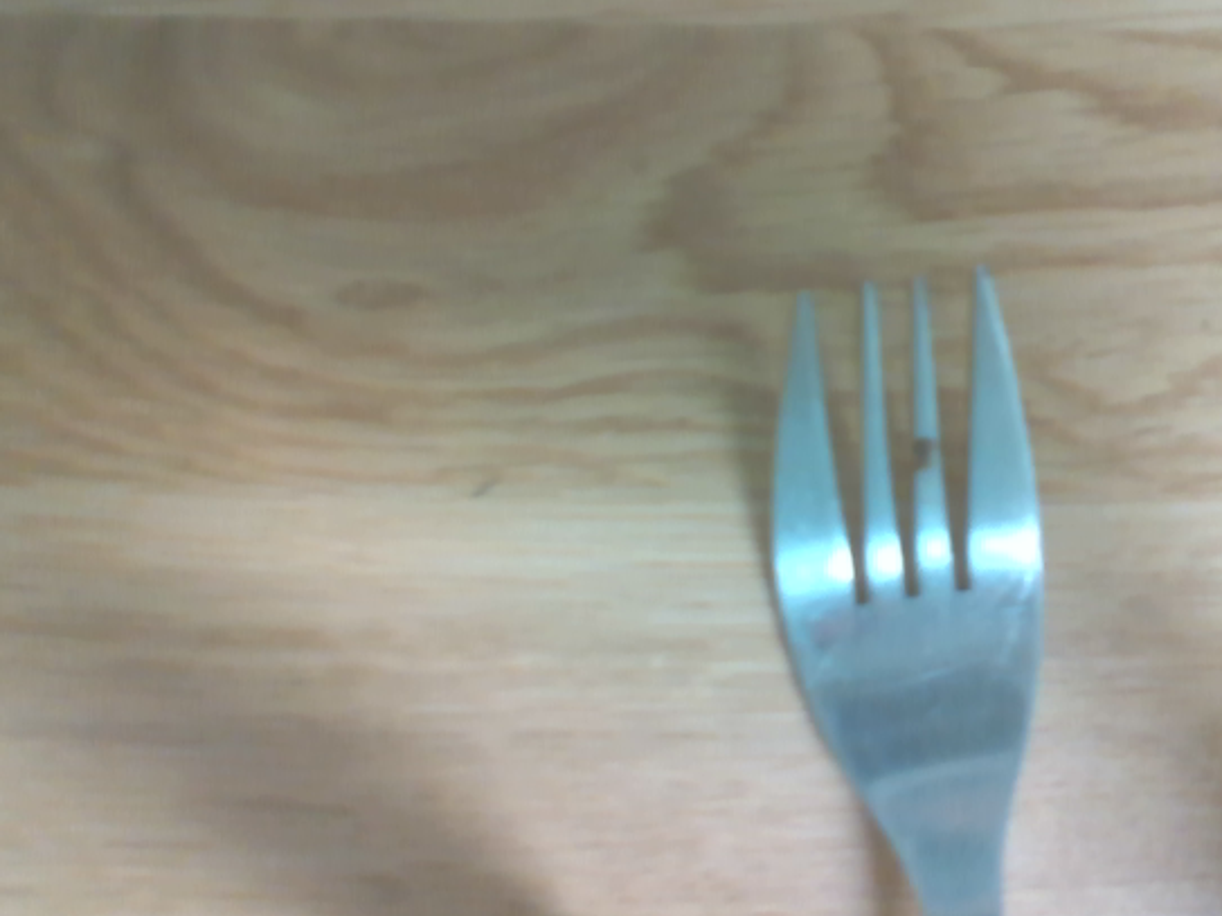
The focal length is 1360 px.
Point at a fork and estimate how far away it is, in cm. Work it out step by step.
Position in the image: (912, 599)
Endpoints: (781, 629), (1044, 609)
Apparent size = sqrt((1044 - 781)**2 + (629 - 609)**2) = 264 px
Physical size ~ 2.8 cm
Distance from the camera = focal length * physical size / apparent size = 1360 * 2.8 / 264 = 14.4 cm
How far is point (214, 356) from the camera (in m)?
0.149
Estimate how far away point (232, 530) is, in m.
0.149
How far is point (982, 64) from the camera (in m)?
0.148
